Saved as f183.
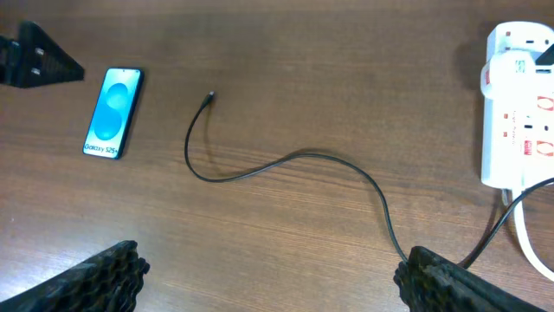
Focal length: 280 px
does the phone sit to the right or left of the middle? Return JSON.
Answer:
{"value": "left"}
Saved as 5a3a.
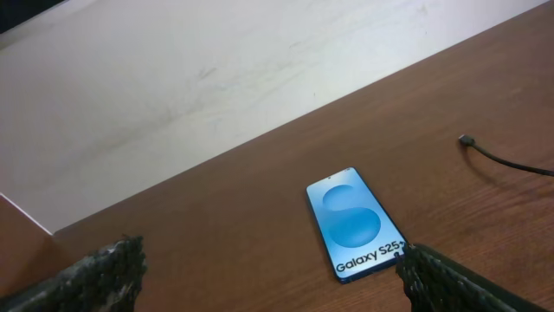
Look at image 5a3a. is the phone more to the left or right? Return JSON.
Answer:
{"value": "right"}
